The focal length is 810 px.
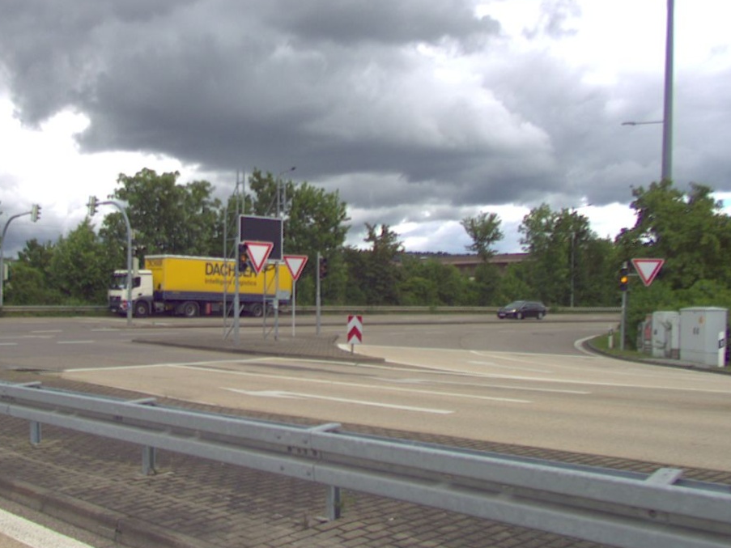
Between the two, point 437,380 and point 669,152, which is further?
point 669,152

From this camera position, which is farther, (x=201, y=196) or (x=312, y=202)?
(x=312, y=202)

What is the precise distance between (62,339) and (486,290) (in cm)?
5841

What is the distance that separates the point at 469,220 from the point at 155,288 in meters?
39.6

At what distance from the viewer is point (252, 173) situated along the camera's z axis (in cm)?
6406

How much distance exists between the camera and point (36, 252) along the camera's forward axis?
222 feet

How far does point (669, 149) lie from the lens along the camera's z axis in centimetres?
4727

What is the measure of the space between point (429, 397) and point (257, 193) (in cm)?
5264

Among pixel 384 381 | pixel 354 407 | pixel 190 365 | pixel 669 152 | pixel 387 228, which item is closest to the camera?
pixel 354 407

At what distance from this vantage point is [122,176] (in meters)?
55.4

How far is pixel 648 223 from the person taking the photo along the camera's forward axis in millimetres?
38056

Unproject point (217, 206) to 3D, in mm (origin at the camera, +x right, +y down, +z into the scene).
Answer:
(-11261, -5039, 60840)

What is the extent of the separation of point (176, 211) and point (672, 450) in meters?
51.4

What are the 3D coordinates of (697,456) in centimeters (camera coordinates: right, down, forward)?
(306, 169, 842)

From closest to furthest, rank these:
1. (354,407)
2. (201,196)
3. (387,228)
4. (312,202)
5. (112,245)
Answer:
(354,407) < (112,245) < (201,196) < (312,202) < (387,228)

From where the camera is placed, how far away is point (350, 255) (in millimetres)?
71709

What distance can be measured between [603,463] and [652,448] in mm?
1798

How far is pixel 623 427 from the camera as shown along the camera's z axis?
1019 cm

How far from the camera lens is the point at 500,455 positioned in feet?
24.8

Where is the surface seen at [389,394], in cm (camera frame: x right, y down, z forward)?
(36, 197, 1386)

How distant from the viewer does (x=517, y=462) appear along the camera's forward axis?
277 inches

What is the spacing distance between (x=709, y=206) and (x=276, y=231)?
1830cm
